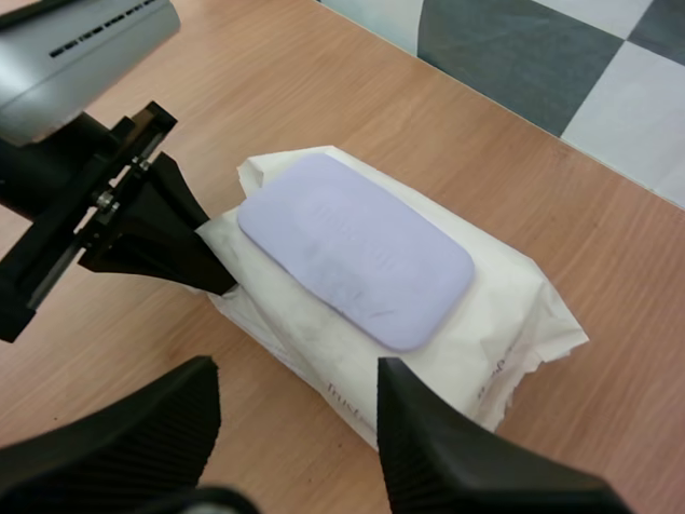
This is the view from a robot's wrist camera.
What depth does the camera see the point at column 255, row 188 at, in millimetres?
270 mm
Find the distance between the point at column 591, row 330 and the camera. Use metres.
0.263 m
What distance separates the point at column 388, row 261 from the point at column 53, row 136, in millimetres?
152 mm
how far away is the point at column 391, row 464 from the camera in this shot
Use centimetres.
9.3 cm
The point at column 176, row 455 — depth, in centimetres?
8.9 cm
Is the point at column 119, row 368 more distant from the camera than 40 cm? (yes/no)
no
